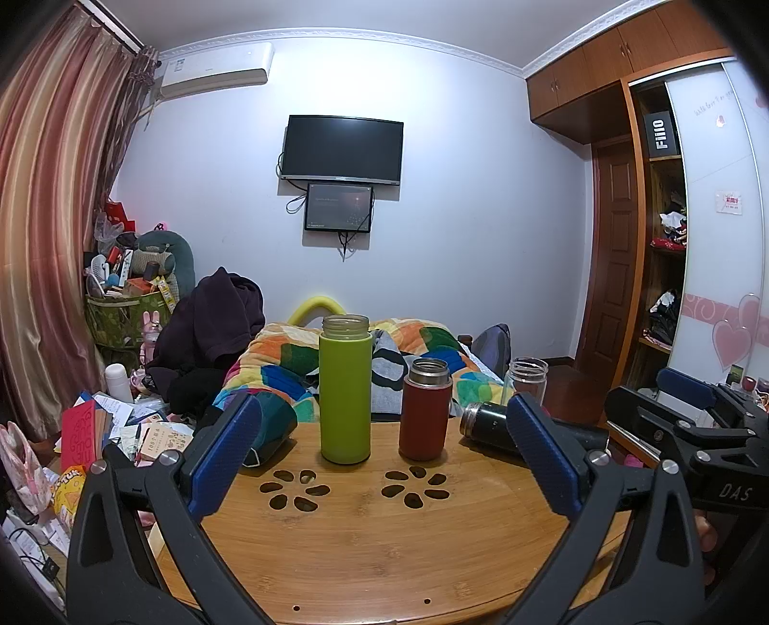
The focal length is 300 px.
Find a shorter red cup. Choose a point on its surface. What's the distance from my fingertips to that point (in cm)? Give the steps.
Where the fingertips would meet: at (384, 388), depth ~ 13.1 cm
Shorter red cup: at (426, 408), depth ~ 33.3 cm
Forward = object depth - fingertip depth = 33.3 - 13.1 = 20.2 cm
Right of the fingertips ~ 4.8 cm
Down from the fingertips ~ 7.9 cm
Total distance = sqrt(forward**2 + right**2 + down**2) = sqrt(20.2**2 + 4.8**2 + 7.9**2) = 22.2 cm
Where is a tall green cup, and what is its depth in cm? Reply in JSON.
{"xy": [345, 389], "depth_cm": 31.9}
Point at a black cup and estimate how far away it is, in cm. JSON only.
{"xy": [485, 425], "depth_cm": 35.8}
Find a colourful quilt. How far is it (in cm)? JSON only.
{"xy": [289, 356], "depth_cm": 86.8}
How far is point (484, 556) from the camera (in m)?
0.185
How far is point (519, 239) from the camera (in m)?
2.019
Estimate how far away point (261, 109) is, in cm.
150.5
